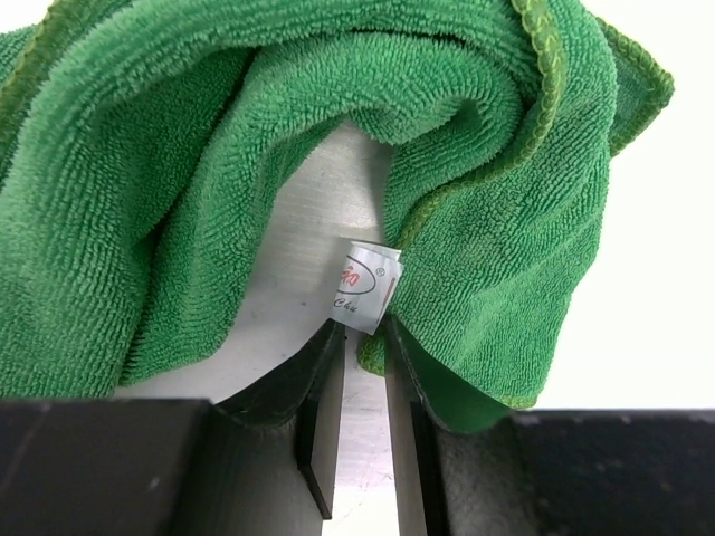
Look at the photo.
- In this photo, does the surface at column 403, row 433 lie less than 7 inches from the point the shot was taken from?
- yes
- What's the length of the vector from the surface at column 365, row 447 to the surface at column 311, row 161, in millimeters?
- 110 millimeters
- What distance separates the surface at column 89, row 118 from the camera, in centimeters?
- 6.3 centimeters
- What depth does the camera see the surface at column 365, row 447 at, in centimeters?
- 17.1 centimeters
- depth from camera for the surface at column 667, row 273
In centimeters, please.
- 18.3 centimeters
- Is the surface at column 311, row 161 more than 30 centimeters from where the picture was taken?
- no
